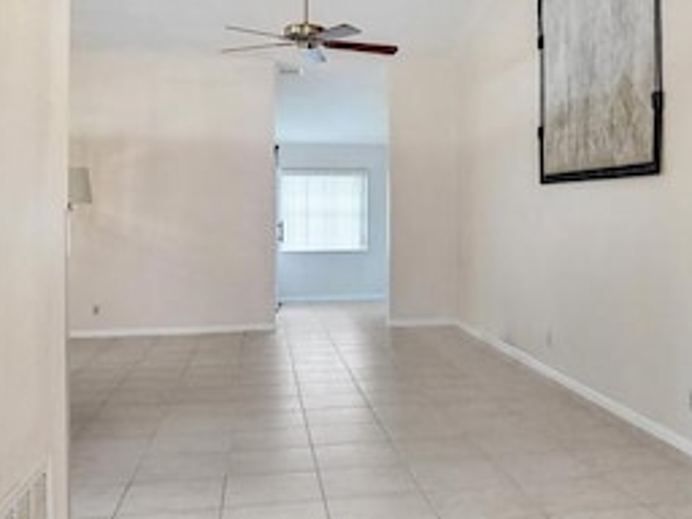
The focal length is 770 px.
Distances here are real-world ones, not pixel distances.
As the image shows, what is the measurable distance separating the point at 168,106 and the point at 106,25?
1.04 metres

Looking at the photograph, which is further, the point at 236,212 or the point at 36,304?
the point at 236,212

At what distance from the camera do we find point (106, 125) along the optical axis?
811 cm

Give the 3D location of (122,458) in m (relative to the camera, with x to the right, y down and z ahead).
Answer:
(-1.06, 0.96, 4.07)

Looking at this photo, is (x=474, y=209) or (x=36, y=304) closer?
(x=36, y=304)

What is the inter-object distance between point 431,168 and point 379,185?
4.13m

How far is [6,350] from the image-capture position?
1.74 metres

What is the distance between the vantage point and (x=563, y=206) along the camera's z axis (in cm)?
517

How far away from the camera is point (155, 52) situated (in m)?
8.05

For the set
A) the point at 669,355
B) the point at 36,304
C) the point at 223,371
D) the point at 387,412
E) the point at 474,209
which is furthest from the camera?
the point at 474,209

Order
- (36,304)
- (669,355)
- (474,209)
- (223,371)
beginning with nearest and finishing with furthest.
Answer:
1. (36,304)
2. (669,355)
3. (223,371)
4. (474,209)

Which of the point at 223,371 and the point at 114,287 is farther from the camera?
the point at 114,287

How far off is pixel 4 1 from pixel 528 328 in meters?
4.94

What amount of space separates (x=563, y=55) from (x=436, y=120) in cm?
332

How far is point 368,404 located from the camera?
16.3 ft

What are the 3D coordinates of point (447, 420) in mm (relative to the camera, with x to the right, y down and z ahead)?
(617, 930, 4527)

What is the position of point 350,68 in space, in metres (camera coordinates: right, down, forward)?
(0.08, -2.07, 8.25)

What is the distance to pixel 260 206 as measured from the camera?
825 cm

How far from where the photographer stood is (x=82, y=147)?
810 centimetres

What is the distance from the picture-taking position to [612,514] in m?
3.02

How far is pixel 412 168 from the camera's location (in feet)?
27.0

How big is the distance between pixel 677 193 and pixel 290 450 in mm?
2359

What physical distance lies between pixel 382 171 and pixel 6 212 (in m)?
10.8
